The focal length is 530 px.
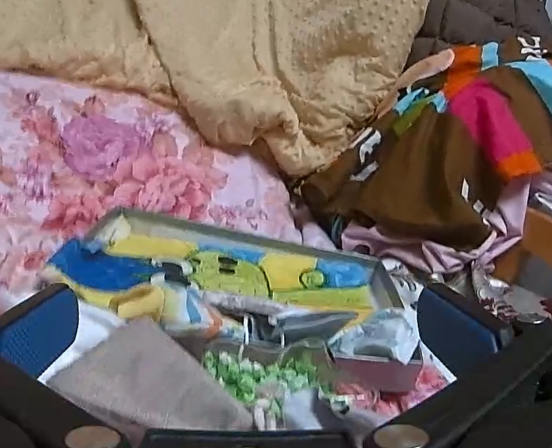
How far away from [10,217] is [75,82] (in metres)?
0.289

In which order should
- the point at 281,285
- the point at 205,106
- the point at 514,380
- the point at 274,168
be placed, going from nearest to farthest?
the point at 514,380, the point at 281,285, the point at 205,106, the point at 274,168

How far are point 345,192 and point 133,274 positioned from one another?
0.356 meters

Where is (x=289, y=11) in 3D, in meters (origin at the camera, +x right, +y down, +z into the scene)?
(0.031, -0.444, 1.039)

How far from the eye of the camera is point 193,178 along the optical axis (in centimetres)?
78.0

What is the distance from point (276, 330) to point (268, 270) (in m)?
0.221

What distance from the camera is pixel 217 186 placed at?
0.796 meters

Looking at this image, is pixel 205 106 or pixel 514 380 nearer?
pixel 514 380

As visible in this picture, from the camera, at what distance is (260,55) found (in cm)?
101.2

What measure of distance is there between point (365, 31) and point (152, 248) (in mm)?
546

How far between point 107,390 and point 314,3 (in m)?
0.940

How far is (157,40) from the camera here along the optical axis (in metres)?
0.866

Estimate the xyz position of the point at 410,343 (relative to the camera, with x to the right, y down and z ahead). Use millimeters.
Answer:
(124, 111, 466)

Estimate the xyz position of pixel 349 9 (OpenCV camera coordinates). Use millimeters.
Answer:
(139, -393, 908)

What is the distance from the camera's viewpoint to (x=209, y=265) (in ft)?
2.122

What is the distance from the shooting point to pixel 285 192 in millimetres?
866

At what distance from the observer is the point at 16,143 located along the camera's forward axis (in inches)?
25.70

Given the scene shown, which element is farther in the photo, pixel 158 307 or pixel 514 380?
pixel 158 307

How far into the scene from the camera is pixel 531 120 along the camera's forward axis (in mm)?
699

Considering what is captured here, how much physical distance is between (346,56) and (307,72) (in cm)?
8.4

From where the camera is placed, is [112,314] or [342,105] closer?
[112,314]

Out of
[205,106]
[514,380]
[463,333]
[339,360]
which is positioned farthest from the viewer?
[205,106]

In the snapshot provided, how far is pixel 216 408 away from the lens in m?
0.289
